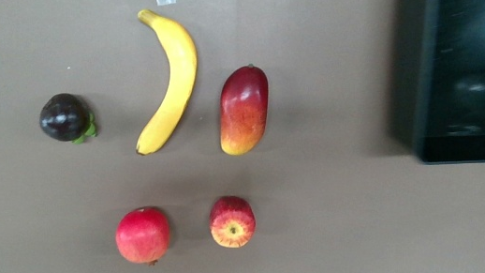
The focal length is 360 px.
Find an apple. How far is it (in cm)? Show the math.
Pixel: (232, 222)
Edge pixels: (232, 196), (232, 247)
Size in pixels = 247 - 196 = 51 px
True size ≈ 7.3 cm
Distance = focal length · true size / size in pixels = 360 · 7.3 / 51 = 51.5 cm
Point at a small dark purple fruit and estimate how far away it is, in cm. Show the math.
Pixel: (66, 117)
Edge pixels: (65, 140), (72, 95)
Size in pixels = √((72 - 65)² + (140 - 95)²) = 46 px
True size ≈ 5.9 cm
Distance = focal length · true size / size in pixels = 360 · 5.9 / 46 = 46.2 cm
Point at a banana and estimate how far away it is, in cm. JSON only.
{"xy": [176, 41], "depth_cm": 45.8}
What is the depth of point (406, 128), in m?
0.514
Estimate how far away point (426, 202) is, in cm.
58.7
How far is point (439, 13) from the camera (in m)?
0.491
